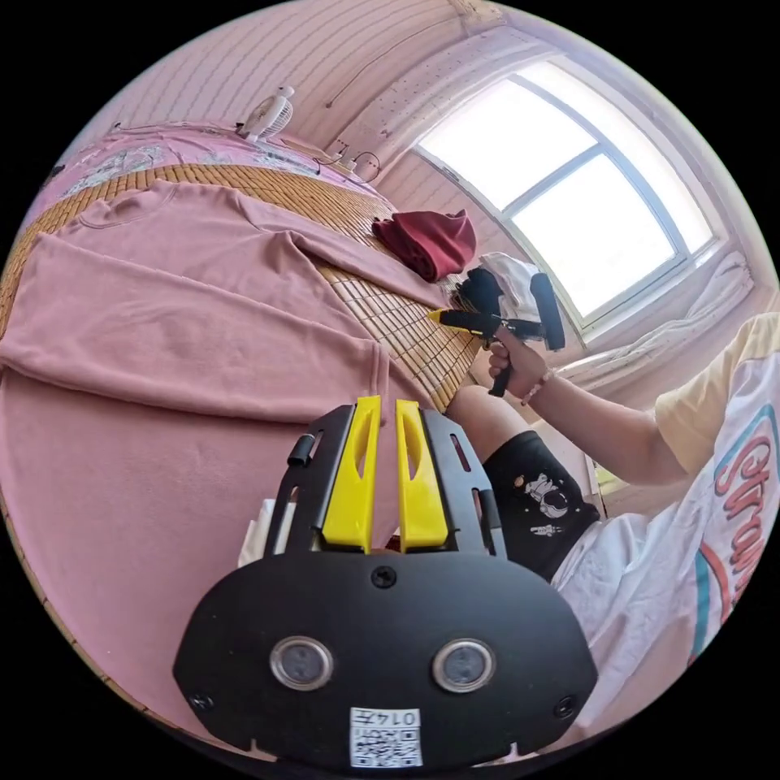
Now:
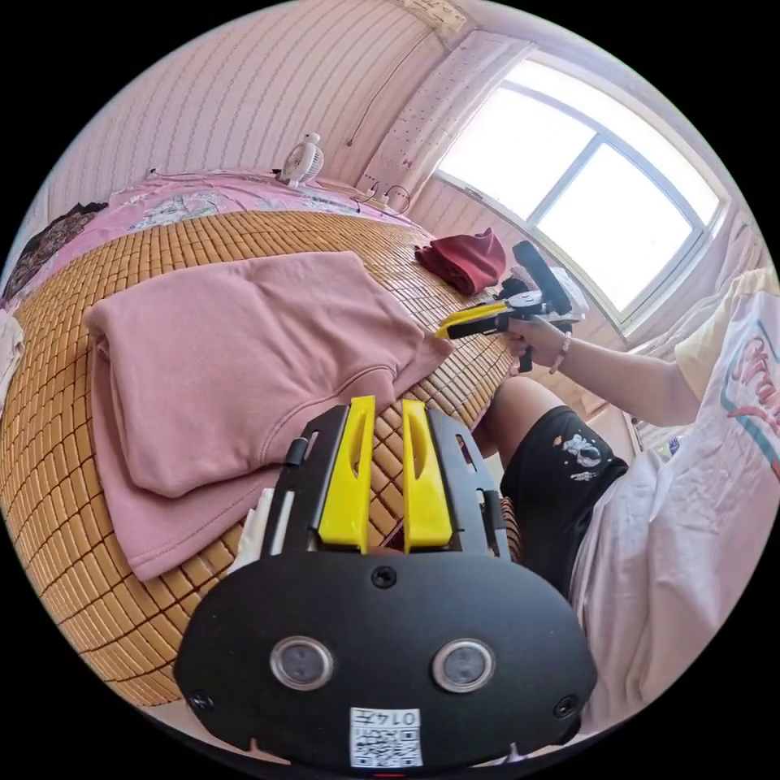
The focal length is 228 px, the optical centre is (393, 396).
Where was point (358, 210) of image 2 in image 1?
[318, 171]
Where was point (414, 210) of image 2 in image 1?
[384, 183]
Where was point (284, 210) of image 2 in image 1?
[227, 164]
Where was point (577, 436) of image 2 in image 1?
[542, 476]
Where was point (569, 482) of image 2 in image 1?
[528, 535]
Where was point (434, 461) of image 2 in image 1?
moved
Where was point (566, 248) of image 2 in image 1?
[538, 245]
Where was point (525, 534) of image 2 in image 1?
hidden
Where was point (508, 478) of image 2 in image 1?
hidden
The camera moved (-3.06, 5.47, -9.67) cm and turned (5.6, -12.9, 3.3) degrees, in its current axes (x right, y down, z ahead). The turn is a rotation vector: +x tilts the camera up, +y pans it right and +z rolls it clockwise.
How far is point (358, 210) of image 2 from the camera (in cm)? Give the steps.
Same point in image 1: (318, 171)
Lens distortion: too large to triangulate
Depth by eye ≈ 83.6 cm
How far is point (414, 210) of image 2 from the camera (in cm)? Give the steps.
Same point in image 1: (384, 183)
Lens distortion: too large to triangulate
Depth by eye ≈ 147.8 cm
